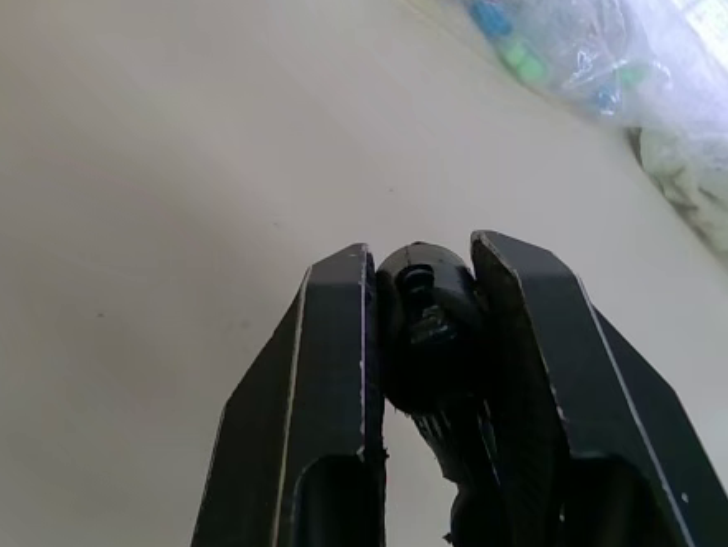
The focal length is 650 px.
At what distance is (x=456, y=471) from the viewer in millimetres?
83

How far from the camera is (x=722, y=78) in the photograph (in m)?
0.461

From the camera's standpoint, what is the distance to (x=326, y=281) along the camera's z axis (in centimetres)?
8.3

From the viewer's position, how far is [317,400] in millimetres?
66

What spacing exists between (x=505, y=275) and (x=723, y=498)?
0.107 ft

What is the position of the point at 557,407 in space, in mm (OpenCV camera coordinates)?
(18, 13, 63)

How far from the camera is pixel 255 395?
0.069 metres

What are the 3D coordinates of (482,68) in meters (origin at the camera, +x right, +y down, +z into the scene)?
(0.070, -0.120, 0.372)

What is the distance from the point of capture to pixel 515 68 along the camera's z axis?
0.382m

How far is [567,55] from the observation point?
41.0cm

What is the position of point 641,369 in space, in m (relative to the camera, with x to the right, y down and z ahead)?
(0.029, 0.010, 0.068)

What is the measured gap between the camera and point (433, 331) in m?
0.081

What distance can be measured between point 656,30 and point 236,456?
476mm

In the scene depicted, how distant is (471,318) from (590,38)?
0.401 m

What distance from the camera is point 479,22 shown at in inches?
14.94
